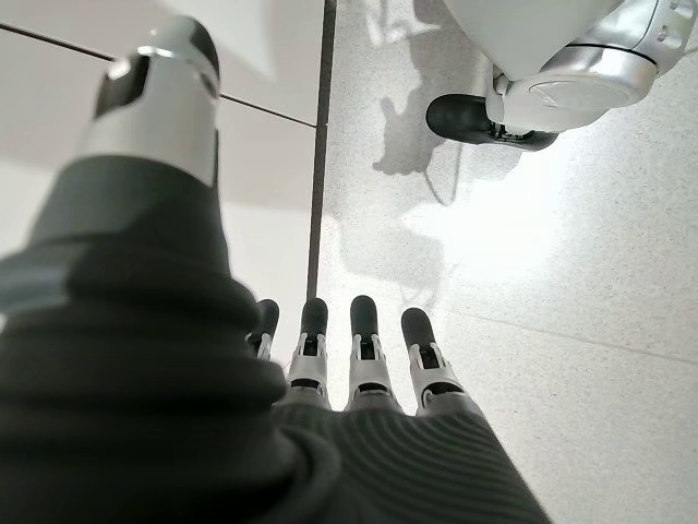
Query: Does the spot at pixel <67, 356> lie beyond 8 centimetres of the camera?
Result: No
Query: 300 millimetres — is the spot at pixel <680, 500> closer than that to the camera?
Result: No
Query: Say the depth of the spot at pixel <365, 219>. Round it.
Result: I'd estimate 64 centimetres.
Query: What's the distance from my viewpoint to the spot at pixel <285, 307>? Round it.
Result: Its depth is about 55 centimetres.
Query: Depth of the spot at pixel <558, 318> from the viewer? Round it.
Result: Somewhere near 57 centimetres.
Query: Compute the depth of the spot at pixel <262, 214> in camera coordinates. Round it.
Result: I'd say 45 centimetres.
